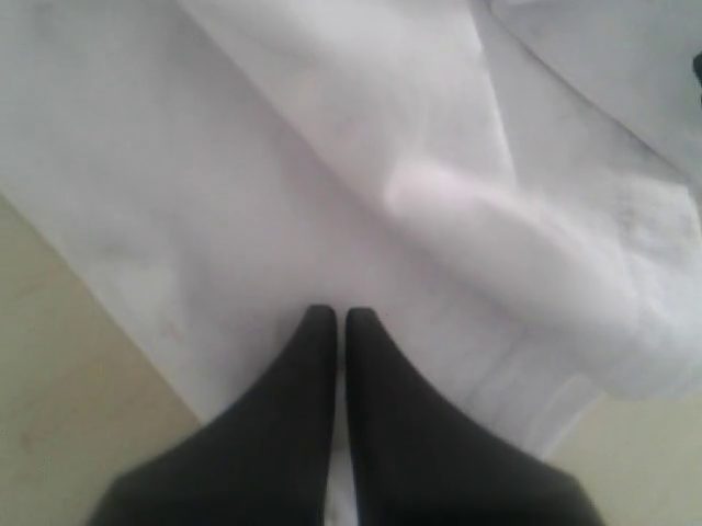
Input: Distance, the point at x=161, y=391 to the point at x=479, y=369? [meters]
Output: 0.079
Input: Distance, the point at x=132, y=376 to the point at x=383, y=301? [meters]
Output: 0.060
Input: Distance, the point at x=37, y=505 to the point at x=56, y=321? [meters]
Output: 0.037
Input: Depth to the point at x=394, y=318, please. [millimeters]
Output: 137
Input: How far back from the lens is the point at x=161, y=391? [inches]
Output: 4.7
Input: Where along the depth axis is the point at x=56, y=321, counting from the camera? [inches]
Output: 4.5
